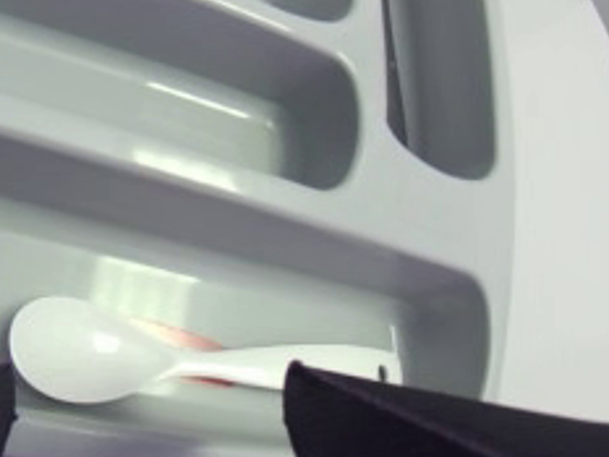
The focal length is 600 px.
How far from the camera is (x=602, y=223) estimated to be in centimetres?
32.9

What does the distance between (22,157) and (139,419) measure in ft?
0.24

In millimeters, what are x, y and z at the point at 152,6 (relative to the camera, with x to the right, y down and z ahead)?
(-38, -59, 145)

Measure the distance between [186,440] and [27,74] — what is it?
106mm

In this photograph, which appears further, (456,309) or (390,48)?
(390,48)

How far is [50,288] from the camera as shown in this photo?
14.6cm

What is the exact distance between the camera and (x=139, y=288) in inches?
6.22

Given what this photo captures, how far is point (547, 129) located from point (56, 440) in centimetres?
29.7

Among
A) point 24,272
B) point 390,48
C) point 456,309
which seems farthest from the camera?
point 390,48

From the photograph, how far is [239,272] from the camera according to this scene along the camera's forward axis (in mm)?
170

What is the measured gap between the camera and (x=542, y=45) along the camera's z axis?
34.6 centimetres

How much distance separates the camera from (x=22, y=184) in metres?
0.13

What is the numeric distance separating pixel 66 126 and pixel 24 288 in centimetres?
4.8

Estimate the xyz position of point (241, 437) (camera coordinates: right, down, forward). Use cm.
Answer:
(-1.4, 5.4, 14.6)

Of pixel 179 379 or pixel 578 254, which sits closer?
pixel 179 379

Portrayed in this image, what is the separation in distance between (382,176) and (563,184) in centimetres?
18.9

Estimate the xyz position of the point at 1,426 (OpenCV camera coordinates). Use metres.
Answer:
(-0.053, 0.037, 0.094)

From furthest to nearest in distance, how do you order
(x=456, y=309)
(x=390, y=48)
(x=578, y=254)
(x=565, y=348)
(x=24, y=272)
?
(x=578, y=254) > (x=565, y=348) > (x=390, y=48) > (x=456, y=309) > (x=24, y=272)

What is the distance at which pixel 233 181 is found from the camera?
0.14 metres

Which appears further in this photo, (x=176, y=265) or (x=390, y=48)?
(x=390, y=48)

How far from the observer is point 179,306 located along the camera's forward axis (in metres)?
0.16

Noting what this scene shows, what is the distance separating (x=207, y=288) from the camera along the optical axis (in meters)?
0.17

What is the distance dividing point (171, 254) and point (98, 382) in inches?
1.62
